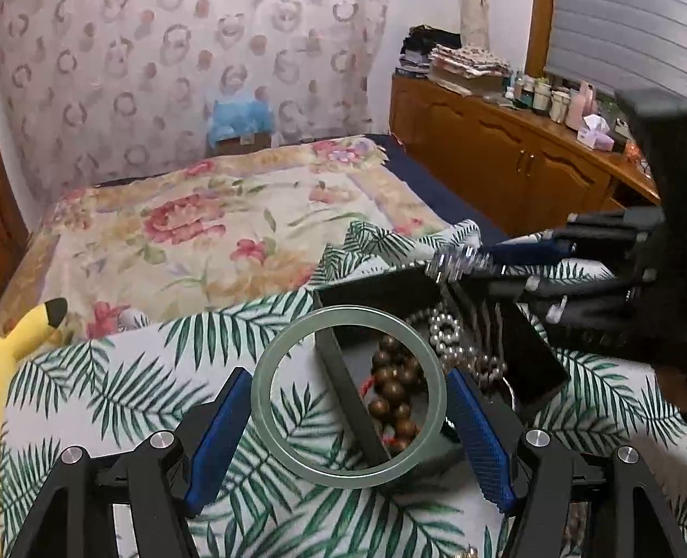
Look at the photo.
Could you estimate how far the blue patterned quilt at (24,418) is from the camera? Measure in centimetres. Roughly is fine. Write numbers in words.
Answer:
No blue patterned quilt in this image.
Give me the range from the camera to the surface at (598,417). Measure in centimetres. Roughly is fine. Write numbers in words.
Answer:
Twenty centimetres.
Point to the leaf-print cloth.
Answer:
(132,406)
Camera-to-surface at (608,369) range? Measure in centimetres. Roughly is fine. Write numbers in words.
Answer:
Twenty-three centimetres.
what depth is the black box at (538,350) at
Measure in centimetres. Roughly is fine. Write numbers in words.
Answer:
Twenty centimetres.
